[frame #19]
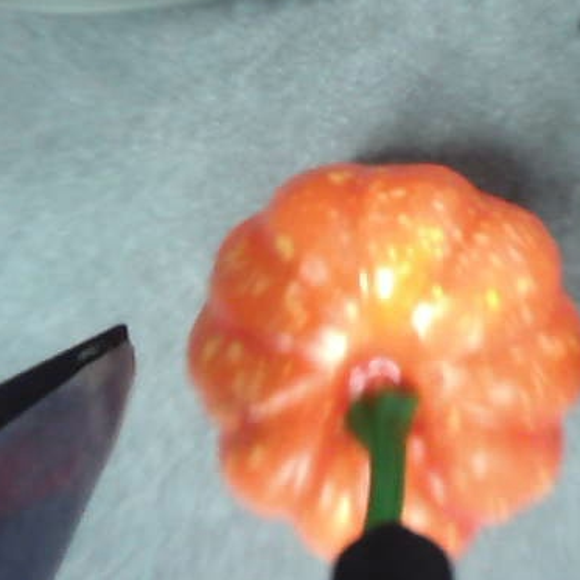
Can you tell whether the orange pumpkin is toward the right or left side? Right
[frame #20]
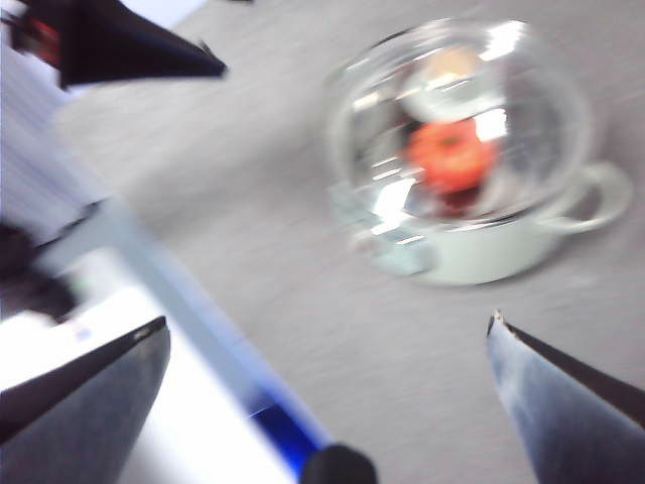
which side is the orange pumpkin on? Right
